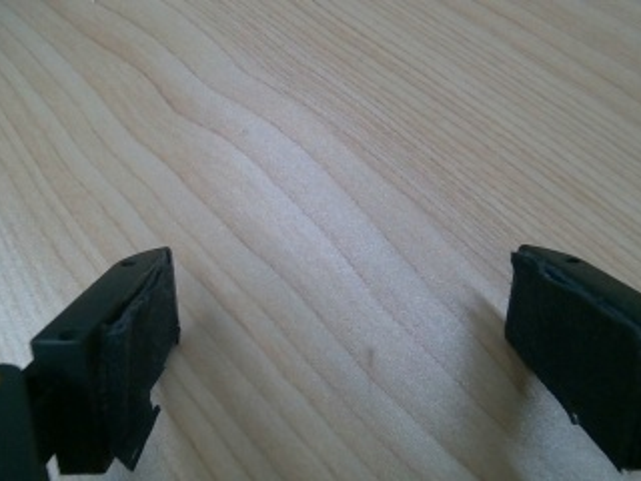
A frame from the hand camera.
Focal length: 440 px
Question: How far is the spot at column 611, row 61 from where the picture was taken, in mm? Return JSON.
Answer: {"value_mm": 154}

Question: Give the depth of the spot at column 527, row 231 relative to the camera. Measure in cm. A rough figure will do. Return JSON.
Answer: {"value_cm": 12}

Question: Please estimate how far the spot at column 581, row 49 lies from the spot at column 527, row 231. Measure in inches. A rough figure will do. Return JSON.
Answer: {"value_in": 3}

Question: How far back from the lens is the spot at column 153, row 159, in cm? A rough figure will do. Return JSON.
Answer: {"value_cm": 12}

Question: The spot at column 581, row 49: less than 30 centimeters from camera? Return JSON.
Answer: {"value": true}

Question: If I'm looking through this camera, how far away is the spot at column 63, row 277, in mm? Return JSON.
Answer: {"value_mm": 104}

